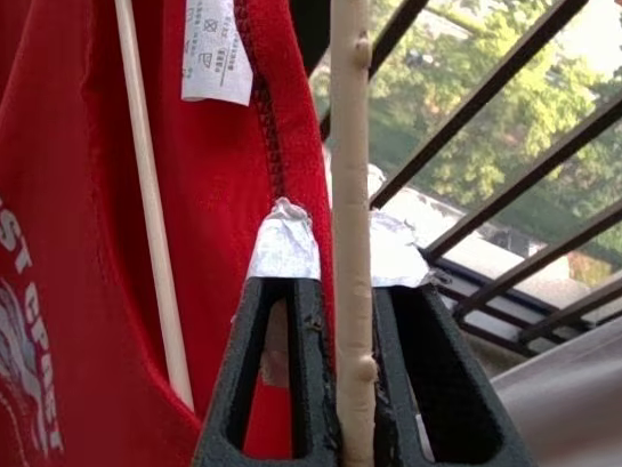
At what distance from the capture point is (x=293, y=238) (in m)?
0.12

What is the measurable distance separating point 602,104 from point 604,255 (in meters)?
0.33

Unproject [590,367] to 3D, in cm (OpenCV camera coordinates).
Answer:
(21.4, 10.3, 57.6)

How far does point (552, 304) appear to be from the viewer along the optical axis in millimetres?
1259

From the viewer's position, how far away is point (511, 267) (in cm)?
120.6

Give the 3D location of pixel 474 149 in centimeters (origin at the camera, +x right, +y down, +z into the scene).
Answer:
(21.3, -10.9, 98.8)

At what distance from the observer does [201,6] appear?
15.3 centimetres

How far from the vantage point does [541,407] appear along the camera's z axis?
60.6 cm

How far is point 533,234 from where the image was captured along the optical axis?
1116 millimetres

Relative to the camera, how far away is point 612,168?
0.95m

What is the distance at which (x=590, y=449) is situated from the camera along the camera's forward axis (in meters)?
0.55

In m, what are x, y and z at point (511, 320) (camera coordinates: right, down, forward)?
(0.337, 0.147, 1.258)

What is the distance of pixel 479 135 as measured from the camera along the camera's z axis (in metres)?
0.96
